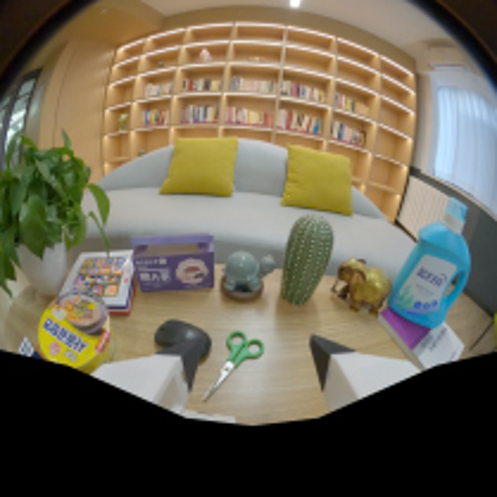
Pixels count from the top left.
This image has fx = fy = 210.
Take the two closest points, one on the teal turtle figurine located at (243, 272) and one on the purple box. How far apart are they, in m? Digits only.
0.026
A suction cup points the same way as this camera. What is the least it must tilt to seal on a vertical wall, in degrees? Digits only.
33
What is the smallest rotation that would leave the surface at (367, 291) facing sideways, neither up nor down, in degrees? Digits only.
9
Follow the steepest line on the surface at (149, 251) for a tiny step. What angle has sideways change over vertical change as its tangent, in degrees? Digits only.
15
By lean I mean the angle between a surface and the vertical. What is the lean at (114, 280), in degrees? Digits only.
89
